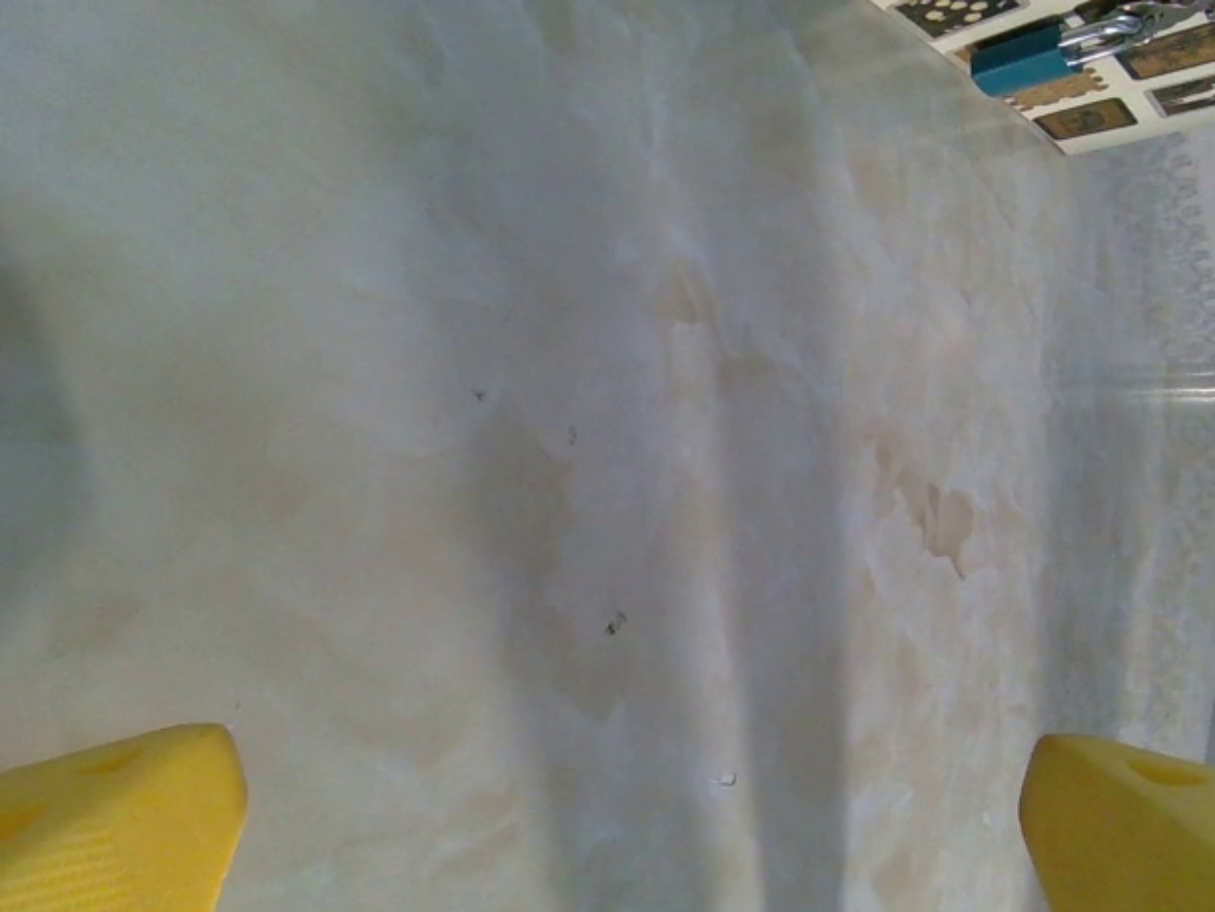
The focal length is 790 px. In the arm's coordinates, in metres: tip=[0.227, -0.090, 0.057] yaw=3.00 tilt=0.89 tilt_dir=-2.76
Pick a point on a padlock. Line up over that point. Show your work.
Padlock: at (1026, 56)
Spot straight below the gripper: (422, 687)
Gap right in the image ≈ 0.179 m
Gap up in the image ≈ 0.150 m
Image right, in the arm's axes = (cos(yaw), sin(yaw)) = (cos(3.00), sin(3.00)) = (-0.990, 0.141)
Image up, in the arm's axes = (-sin(yaw), cos(yaw)) = (-0.141, -0.990)
Move = gap right * image right + gap up * image up = 0.179 * (-0.990, 0.141) + 0.150 * (-0.141, -0.990) = (-0.198, -0.123) m
Goal = tip + move = (0.227, -0.090) + (-0.198, -0.123) = (0.029, -0.213) m
Length of the move = sqrt((-0.198)^2 + (-0.123)^2) = 0.233 m
Lined up before moving (within 0.02 m)? 0.233 >= 0.02, so no
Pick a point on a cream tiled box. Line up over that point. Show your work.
Cream tiled box: at (1182, 48)
Spot straight below the gripper: (422, 687)
Gap right in the image ≈ 0.222 m
Gap up in the image ≈ 0.157 m
Image right, in the arm's axes = (cos(yaw), sin(yaw)) = (cos(3.00), sin(3.00)) = (-0.990, 0.141)
Image up, in the arm's axes = (-sin(yaw), cos(yaw)) = (-0.141, -0.990)
Move = gap right * image right + gap up * image up = 0.222 * (-0.990, 0.141) + 0.157 * (-0.141, -0.990) = (-0.242, -0.124) m
Goal = tip + move = (0.227, -0.090) + (-0.242, -0.124) = (-0.015, -0.214) m
Length of the move = sqrt((-0.242)^2 + (-0.124)^2) = 0.272 m
Lined up before moving (within 0.02 m)? 0.272 >= 0.02, so no
